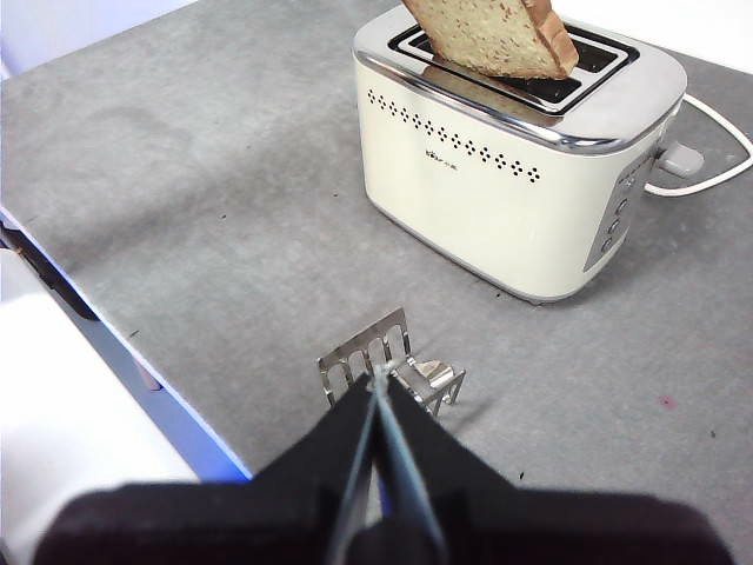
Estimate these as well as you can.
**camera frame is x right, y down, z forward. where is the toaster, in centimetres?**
(9.5, -7.5, 37.8)

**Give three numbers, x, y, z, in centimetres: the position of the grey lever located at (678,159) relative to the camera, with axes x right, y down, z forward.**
(21.5, -8.9, 39.2)

